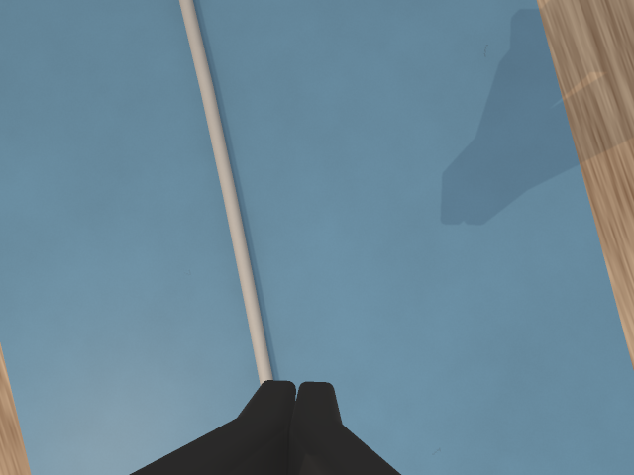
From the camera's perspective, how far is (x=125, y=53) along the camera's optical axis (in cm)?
25.9

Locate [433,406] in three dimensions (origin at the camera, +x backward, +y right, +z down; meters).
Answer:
(-0.254, 0.058, 0.084)

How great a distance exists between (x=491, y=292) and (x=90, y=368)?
0.668ft

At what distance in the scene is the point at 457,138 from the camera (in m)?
0.256

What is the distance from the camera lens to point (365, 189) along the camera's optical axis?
0.841 ft

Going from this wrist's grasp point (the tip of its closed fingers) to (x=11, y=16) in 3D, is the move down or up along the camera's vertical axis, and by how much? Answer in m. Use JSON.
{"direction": "up", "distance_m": 0.161}

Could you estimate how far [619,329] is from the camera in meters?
0.254

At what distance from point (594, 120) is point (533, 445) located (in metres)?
0.165

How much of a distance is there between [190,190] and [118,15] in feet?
0.317

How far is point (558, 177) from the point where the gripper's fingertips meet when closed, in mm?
193

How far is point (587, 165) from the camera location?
10.08 inches

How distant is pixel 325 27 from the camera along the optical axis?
0.258 metres

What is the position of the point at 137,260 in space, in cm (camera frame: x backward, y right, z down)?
(-25.7, -9.0, 1.2)

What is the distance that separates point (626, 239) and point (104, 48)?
279mm

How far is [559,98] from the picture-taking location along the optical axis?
256 millimetres

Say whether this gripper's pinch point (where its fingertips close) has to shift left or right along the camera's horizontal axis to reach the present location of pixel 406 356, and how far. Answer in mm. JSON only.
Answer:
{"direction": "right", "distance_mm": 50}

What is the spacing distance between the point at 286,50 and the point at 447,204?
4.39 inches

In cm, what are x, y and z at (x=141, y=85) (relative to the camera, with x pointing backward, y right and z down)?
(-25.9, -8.9, -7.7)

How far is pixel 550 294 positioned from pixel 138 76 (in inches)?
9.19

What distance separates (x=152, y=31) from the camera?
25.9 cm

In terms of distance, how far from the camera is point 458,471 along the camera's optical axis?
0.830ft

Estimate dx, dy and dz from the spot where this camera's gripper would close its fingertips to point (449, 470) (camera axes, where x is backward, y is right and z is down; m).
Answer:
(-0.122, 0.071, 0.067)
